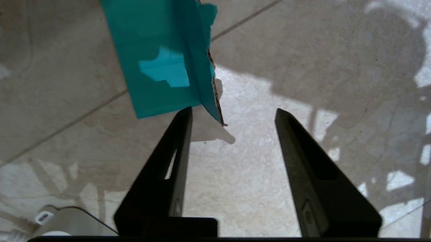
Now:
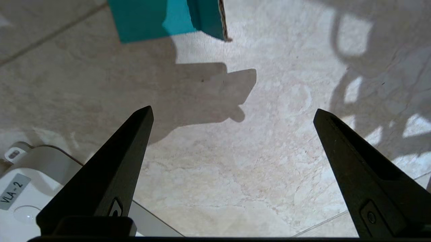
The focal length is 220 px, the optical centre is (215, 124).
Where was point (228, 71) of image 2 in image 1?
[226, 132]
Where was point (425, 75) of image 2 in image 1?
[395, 122]
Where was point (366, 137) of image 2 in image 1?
[354, 178]
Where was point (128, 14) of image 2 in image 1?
[143, 97]
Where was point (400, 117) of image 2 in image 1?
[382, 159]
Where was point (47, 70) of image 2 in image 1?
[76, 144]
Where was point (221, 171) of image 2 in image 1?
[225, 219]
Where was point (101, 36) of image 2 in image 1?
[121, 114]
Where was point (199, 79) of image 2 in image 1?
[202, 141]
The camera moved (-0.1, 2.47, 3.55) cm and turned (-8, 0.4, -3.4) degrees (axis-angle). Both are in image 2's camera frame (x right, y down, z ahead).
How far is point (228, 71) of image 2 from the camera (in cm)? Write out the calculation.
Same point in image 1: (226, 132)
Lens distortion: small
With the camera's turn undone = (226, 132) rotated by (8, -0.4, 3.4) degrees = (225, 102)
Disparity in y = 102 - 71 = 31 px
Pixels from centre = 102 - 124 = -22 px
Depth = (focal length · move down - pixels from centre · move ahead) / disparity = (220 · 2.47 - (-22) · 3.55) / 31 = (543.4 - (-78.1)) / 31 = 621.5 / 31 = 20.0 cm
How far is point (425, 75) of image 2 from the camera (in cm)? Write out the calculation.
Same point in image 1: (395, 122)
Lens distortion: small
With the camera's turn undone = (395, 122) rotated by (8, -0.4, 3.4) degrees = (395, 102)
Disparity in x = 395 - 425 = -30 px
Pixels from centre = 395 - 215 = 180 px
Depth = (focal length · move right - pixels from centre · move ahead) / disparity = (220 · (-0.1) - 180 · 3.55) / (-30) = (-22 - 639) / (-30) = -661 / (-30) = 22.0 cm
